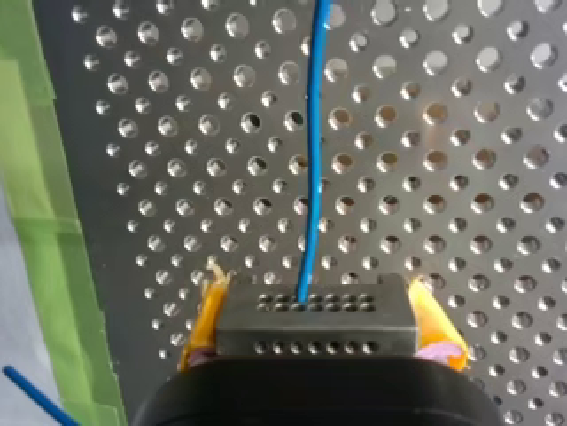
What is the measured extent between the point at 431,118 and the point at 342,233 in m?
0.067

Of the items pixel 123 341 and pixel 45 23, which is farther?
pixel 123 341

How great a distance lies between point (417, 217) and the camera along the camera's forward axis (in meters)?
0.240

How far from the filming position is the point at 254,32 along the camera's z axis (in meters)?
0.224

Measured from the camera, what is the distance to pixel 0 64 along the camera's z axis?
10.11 inches

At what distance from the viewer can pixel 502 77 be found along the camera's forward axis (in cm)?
20.9

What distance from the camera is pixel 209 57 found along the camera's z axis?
0.233 metres

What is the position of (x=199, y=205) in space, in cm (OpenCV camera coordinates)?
(-4.1, -0.4, 26.3)

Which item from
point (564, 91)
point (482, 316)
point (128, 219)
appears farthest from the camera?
point (128, 219)

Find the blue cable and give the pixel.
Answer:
(314,160)

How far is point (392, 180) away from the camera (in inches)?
9.28

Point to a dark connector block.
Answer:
(319,331)

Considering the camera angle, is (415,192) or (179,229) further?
(179,229)

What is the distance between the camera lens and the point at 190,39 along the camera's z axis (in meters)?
0.231

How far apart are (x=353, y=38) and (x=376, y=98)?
0.085 feet

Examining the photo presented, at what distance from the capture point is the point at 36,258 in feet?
0.984

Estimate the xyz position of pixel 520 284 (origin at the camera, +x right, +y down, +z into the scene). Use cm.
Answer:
(11.0, 3.3, 24.4)
